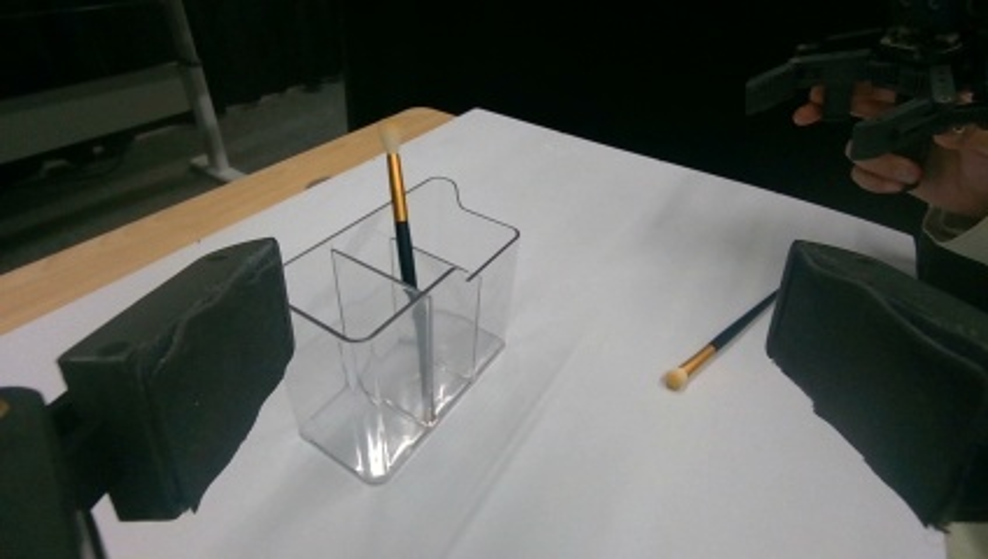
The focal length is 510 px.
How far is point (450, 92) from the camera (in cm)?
137.0
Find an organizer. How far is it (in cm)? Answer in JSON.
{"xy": [399, 343], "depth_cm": 20.8}
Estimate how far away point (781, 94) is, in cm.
37.0
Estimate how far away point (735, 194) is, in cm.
52.9
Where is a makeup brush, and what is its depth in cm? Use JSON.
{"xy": [676, 378], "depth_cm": 31.2}
